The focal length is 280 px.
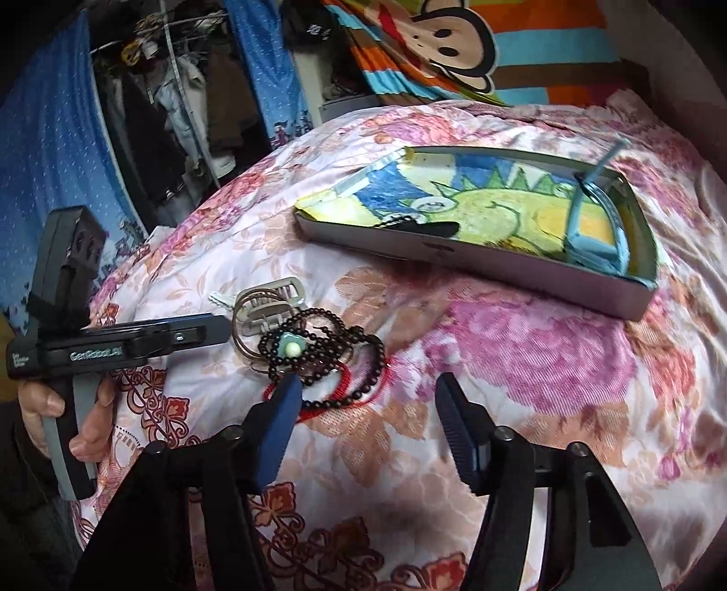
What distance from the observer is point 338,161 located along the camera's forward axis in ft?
1.296

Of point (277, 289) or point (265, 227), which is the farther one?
point (265, 227)

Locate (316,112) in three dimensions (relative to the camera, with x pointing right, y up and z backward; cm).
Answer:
(-27.1, 109.3, -127.8)

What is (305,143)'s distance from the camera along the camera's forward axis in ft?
1.718

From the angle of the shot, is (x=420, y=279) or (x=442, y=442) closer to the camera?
(x=442, y=442)

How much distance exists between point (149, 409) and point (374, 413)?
0.555 feet

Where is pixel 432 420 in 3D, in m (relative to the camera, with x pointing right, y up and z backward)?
(0.038, -0.063, -0.143)

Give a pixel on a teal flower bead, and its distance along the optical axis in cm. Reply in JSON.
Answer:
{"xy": [288, 348], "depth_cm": 19.3}

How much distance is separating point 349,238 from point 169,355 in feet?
0.645

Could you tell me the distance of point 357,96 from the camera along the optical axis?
1132 mm

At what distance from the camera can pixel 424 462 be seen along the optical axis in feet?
0.419

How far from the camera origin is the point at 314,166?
423mm

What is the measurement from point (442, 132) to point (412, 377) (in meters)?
0.635

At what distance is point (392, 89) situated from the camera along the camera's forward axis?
1.002m

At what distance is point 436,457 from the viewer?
0.421ft

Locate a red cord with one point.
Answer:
(363, 400)

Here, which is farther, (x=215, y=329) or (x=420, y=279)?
(x=420, y=279)

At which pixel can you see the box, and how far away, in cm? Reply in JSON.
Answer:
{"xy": [454, 254], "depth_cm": 19.6}

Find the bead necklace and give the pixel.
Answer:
(327, 345)

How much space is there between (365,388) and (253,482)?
0.308ft

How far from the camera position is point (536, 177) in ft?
0.940
